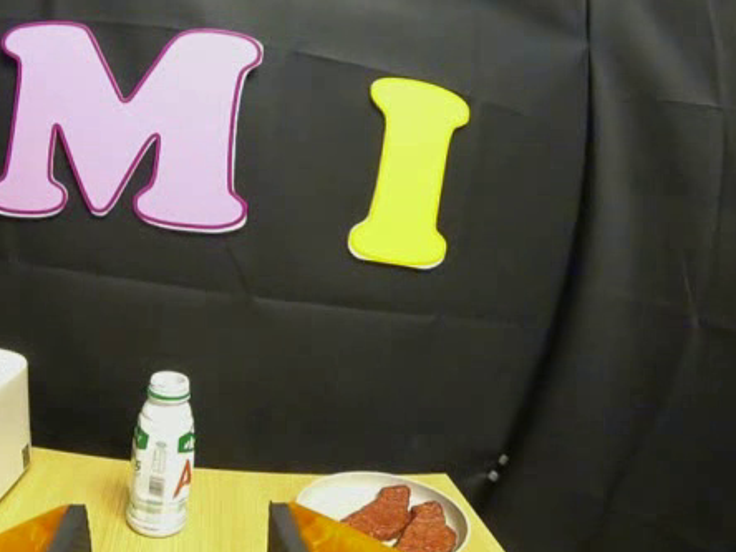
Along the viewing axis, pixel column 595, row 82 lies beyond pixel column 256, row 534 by 41.6cm.
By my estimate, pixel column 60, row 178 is 62.3cm from the camera.
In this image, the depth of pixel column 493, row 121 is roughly 87.2cm.
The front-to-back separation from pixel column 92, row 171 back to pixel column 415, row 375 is 24.1cm.
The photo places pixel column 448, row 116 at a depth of 83.5cm.
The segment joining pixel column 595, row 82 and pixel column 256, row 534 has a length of 104.7cm.
